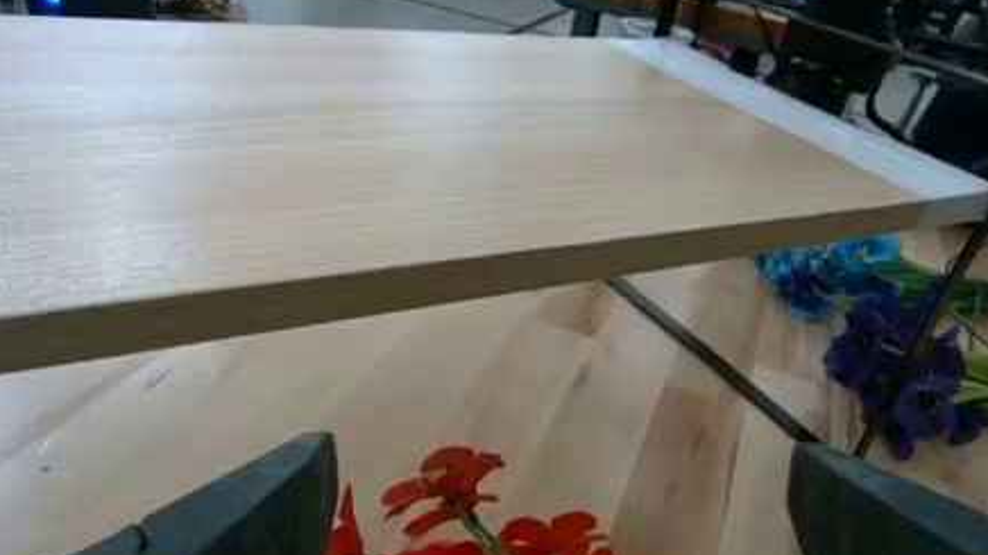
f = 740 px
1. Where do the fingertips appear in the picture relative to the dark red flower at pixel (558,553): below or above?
above
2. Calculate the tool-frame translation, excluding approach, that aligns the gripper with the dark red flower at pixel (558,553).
right 0.7 centimetres and down 9.6 centimetres
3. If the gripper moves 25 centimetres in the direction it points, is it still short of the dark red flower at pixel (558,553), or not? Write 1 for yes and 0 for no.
0
